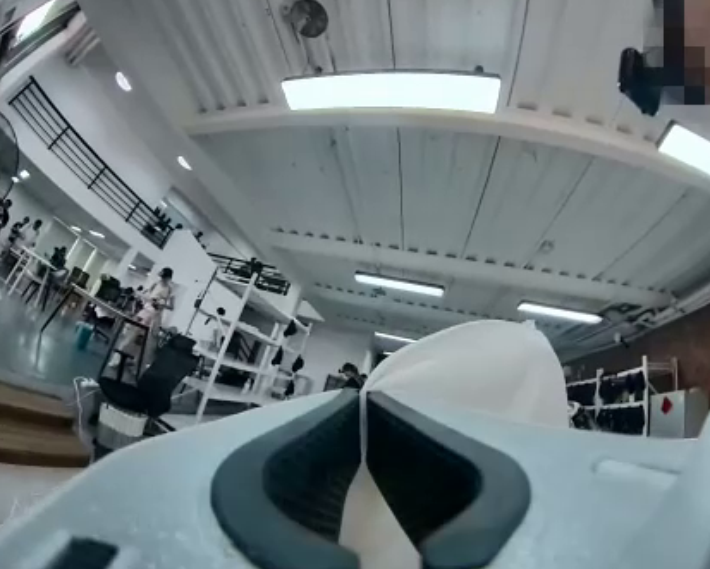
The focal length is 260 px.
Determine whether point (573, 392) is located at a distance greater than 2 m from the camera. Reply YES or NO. YES
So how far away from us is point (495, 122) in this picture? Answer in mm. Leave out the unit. 1161
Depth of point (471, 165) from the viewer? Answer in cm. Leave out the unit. 169.6
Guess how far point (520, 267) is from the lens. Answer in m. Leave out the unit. 2.649
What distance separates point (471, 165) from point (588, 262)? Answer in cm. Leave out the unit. 180.9
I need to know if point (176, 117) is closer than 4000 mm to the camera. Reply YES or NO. YES
